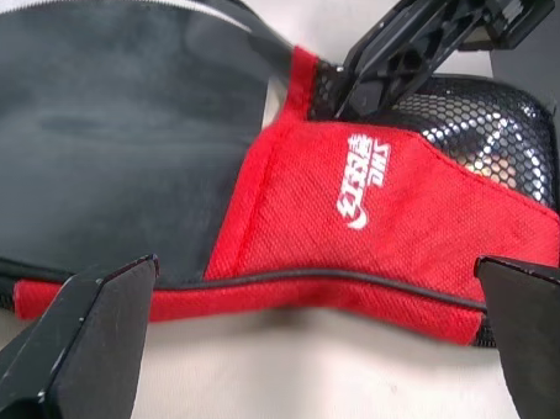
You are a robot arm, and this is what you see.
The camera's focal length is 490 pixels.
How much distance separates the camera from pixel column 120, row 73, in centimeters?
21.2 cm
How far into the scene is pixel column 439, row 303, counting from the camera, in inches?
6.2 in
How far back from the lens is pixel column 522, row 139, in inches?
8.1 in
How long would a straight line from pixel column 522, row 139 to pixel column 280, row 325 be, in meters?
0.130 m
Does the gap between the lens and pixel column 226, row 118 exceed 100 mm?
yes
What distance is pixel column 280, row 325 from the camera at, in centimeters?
15.8 cm
